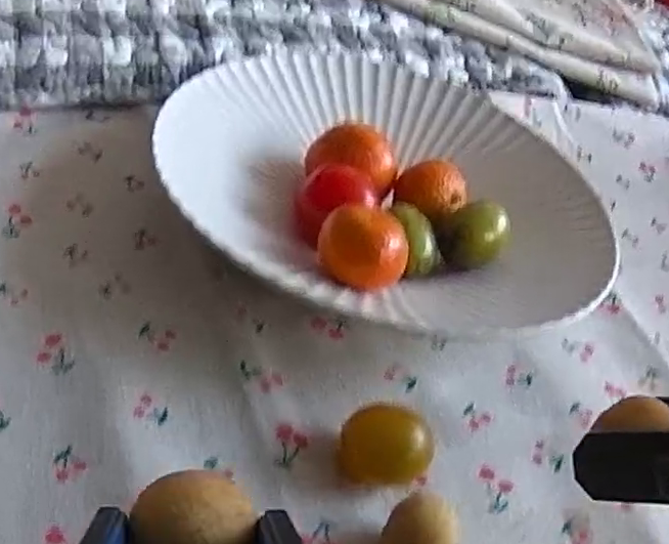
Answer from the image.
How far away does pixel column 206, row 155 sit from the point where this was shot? 33.6cm.
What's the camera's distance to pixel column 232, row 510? 13.7cm.
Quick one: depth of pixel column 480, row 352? 32.2cm.
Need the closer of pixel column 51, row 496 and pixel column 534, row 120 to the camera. Pixel column 51, row 496.
